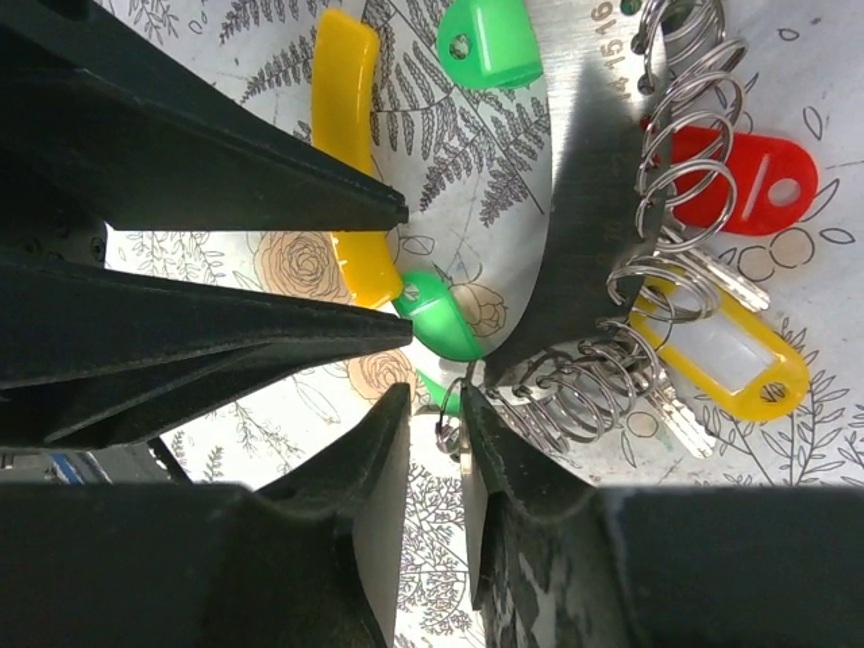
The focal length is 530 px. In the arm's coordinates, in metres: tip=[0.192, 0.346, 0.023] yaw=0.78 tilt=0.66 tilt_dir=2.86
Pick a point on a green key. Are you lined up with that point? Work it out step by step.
Green key: at (488, 43)
Going straight down, the gripper lands at: (450, 378)
Gap right in the picture ≈ 0.011 m
Gap up in the picture ≈ 0.091 m
Picture right, in the arm's axes = (cos(yaw), sin(yaw)) = (cos(0.78), sin(0.78)) = (0.711, 0.703)
Picture up, in the arm's axes = (-sin(yaw), cos(yaw)) = (-0.703, 0.711)
Move = gap right × picture right + gap up × picture up = 0.011 × (0.711, 0.703) + 0.091 × (-0.703, 0.711) = (-0.056, 0.072) m
New position = tip + move = (0.192, 0.346) + (-0.056, 0.072) = (0.136, 0.418) m
Distance to move = √((-0.056)² + 0.072²) = 0.091 m
Lined up (within 0.02 m)? 0.091 ≥ 0.02, so no
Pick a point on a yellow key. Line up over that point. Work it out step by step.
Yellow key: at (758, 378)
Going straight down, the gripper lands at: (450, 378)
Gap right in the picture ≈ 0.081 m
Gap up in the picture ≈ 0.011 m
Picture right, in the arm's axes = (cos(yaw), sin(yaw)) = (cos(0.78), sin(0.78)) = (0.711, 0.703)
Picture up, in the arm's axes = (-sin(yaw), cos(yaw)) = (-0.703, 0.711)
Move = gap right × picture right + gap up × picture up = 0.081 × (0.711, 0.703) + 0.011 × (-0.703, 0.711) = (0.050, 0.065) m
New position = tip + move = (0.192, 0.346) + (0.050, 0.065) = (0.242, 0.411) m
Distance to move = √(0.050² + 0.065²) = 0.082 m
Lined up to begin with (within 0.02 m)? 0.082 ≥ 0.02, so no
